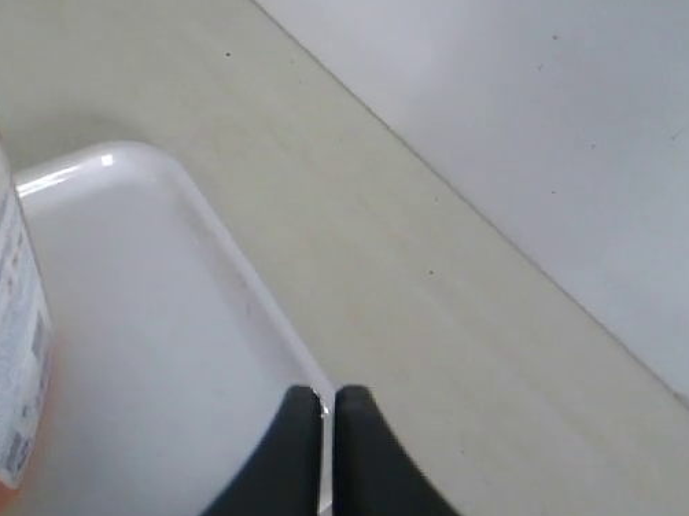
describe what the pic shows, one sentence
Dark gripper fingertips over a white tray on a beige surface, with a labelled white and orange item at the left edge and a pale, speckled surface at the upper right.
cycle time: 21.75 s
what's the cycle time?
The cycle time is 21.75 s.
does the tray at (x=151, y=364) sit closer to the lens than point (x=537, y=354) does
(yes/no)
yes
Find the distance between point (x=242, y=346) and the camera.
0.296m
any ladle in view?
No, no ladle
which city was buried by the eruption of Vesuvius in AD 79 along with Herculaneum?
Pompeii was buried along with Herculaneum.
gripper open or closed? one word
Closed
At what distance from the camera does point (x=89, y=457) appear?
0.259m
